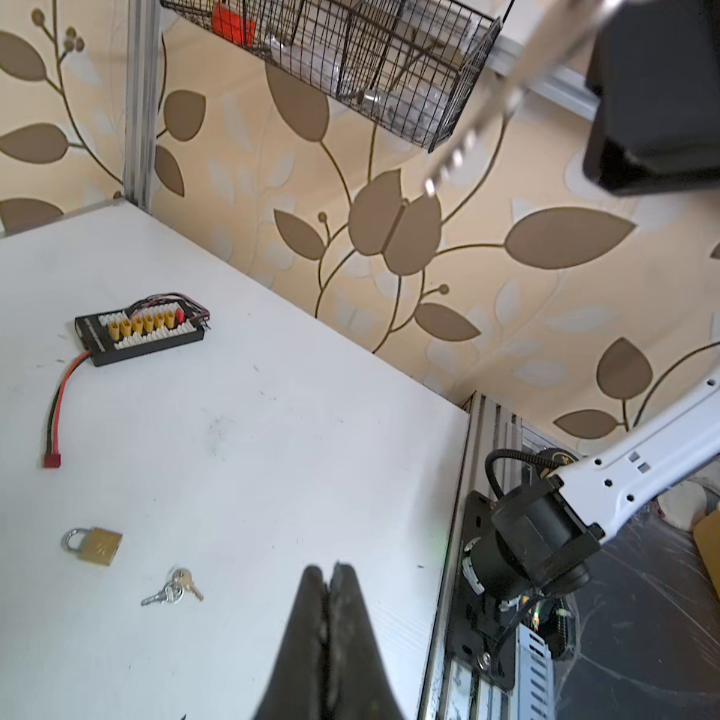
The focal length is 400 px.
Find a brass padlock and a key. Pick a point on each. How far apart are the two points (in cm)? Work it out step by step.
Brass padlock: at (102, 541), depth ≈ 34.5 cm
Key: at (182, 576), depth ≈ 35.5 cm
Offset across the image ≈ 7.3 cm
Depth offset = 35.5 − 34.5 = 1.0 cm
Distance = √(offset across the image² + depth offset²) = √(7.3² + 1.0²) = 7.4 cm
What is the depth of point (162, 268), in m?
0.633
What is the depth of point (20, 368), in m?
0.434
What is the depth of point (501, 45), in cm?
45.9
